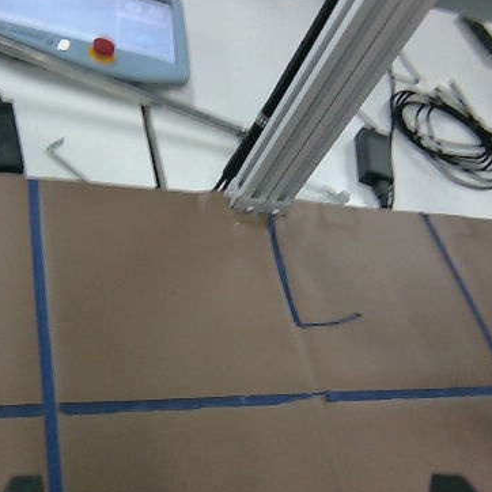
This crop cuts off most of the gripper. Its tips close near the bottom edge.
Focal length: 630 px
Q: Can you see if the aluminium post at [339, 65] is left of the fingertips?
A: No
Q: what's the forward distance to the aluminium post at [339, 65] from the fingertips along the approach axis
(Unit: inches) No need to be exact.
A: About 15 inches
